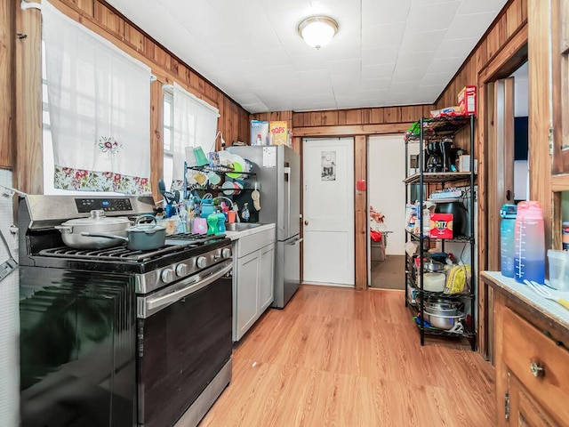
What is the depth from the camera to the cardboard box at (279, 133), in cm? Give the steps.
Opposite edges: (278, 120), (278, 145)
True span across the view: about 29.5 cm
Apparent span = 145 - 120 = 25 px
Focal length: about 300 px
Distance = focal length * true span / apparent span = 300 * 29.5 / 25 = 354.0 cm
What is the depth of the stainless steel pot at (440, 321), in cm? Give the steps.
Opposite edges: (423, 312), (463, 316)
True span across the view: about 32.6 cm
Apparent span = sqrt((463 - 423)^2 + (316 - 312)^2) = 40 px
Distance = focal length * true span / apparent span = 300 * 32.6 / 40 = 244.5 cm
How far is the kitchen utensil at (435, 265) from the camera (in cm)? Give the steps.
Opposite edges: (424, 265), (444, 265)
True span across the view: about 17.7 cm
Apparent span = 444 - 424 = 20 px
Distance = focal length * true span / apparent span = 300 * 17.7 / 20 = 265.5 cm
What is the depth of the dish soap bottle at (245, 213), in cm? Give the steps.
Opposite edges: (247, 202), (245, 222)
True span across the view: about 20.4 cm
Apparent span = sqrt((247 - 245)^2 + (222 - 202)^2) = 20 px
Distance = focal length * true span / apparent span = 300 * 20.4 / 20 = 306.0 cm
